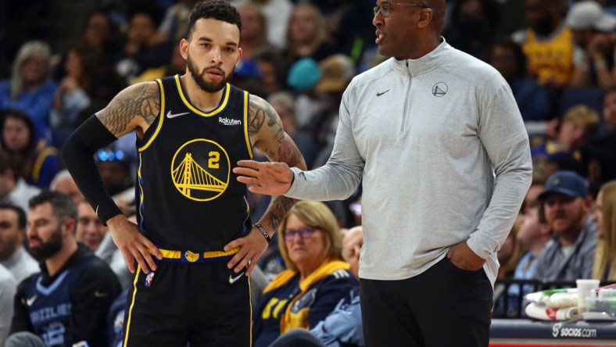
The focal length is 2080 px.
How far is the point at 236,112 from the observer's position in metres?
8.73

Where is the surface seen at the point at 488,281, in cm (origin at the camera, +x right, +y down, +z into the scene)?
(69, 42, 802)

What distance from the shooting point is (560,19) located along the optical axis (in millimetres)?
20344

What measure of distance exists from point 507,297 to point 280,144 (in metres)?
3.62

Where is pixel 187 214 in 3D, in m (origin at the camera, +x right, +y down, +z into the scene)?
(-0.49, 0.17, 8.42)

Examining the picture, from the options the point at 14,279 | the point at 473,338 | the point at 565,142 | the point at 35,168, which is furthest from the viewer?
the point at 35,168

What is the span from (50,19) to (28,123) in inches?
241

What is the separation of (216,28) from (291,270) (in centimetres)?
459

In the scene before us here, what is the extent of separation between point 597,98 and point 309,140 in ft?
9.03

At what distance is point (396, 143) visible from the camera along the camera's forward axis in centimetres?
800

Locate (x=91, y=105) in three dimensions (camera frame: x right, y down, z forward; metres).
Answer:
(-2.26, -0.71, 21.72)

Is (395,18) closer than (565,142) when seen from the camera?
Yes

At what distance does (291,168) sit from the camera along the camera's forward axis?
837 centimetres

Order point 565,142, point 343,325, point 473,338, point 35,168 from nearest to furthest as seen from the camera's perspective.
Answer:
point 473,338
point 343,325
point 565,142
point 35,168

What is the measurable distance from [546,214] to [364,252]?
6288mm

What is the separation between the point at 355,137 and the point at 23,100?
15.7 m

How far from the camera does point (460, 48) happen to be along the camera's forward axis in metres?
20.6

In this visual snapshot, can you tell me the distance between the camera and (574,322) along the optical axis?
31.2 ft

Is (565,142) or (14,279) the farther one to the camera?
(565,142)

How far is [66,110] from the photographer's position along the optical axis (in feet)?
75.5

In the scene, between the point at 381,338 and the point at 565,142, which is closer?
the point at 381,338

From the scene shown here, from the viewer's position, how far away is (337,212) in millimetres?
16828

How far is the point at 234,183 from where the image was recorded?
339 inches
